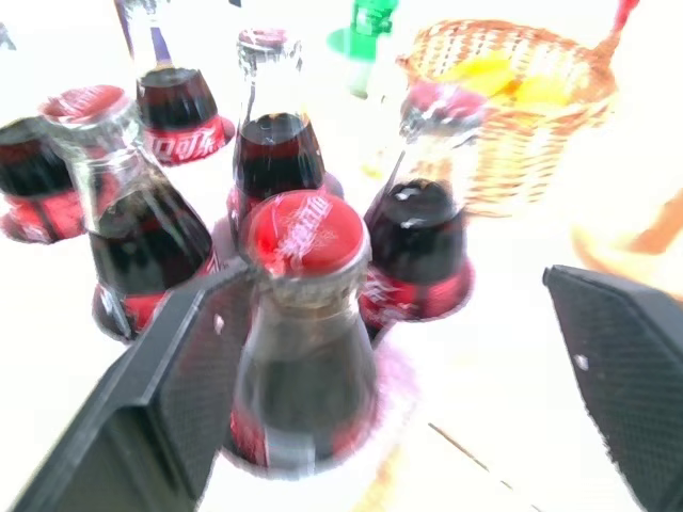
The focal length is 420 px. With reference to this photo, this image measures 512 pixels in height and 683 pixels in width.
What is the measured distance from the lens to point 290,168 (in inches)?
8.12

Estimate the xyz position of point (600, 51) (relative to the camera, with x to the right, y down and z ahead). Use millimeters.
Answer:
(263, -205, 418)

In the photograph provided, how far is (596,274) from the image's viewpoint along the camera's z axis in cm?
8.7

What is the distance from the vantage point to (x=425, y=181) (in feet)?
0.545

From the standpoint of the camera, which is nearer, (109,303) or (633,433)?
(633,433)

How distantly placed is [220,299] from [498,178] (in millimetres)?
316

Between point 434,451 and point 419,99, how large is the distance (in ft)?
0.638

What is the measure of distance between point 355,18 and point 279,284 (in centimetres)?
49.7

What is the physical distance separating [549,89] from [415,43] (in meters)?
0.144

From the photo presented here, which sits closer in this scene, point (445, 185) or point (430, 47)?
point (445, 185)

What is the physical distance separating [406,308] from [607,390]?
11.4cm

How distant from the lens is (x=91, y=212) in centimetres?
15.2

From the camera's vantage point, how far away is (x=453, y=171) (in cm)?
16.4

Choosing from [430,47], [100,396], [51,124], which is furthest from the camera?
[430,47]

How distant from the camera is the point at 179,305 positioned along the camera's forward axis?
0.072 m

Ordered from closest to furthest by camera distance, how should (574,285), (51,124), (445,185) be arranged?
1. (574,285)
2. (51,124)
3. (445,185)

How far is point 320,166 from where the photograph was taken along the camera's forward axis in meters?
0.226

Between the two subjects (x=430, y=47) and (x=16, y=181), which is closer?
(x=16, y=181)

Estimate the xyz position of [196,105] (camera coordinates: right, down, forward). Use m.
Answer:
(-0.089, -0.096, 0.266)

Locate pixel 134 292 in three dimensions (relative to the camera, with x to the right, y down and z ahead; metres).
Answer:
(-0.083, 0.015, 0.171)

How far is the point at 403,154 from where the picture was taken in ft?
0.515

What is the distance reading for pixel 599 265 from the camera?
345 mm

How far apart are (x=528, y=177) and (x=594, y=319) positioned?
308mm
